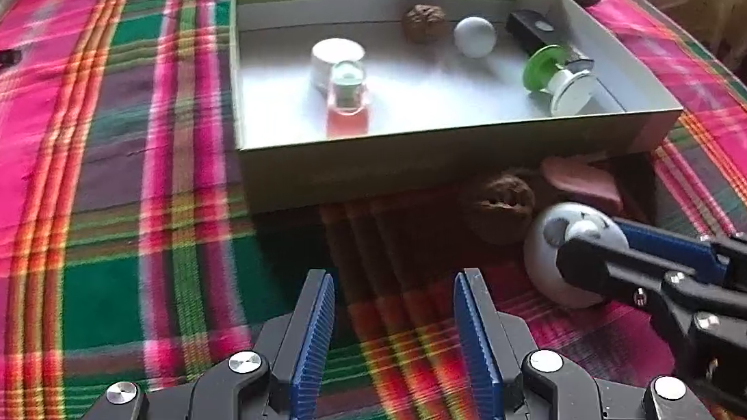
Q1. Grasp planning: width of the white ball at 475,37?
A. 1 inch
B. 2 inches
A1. A.

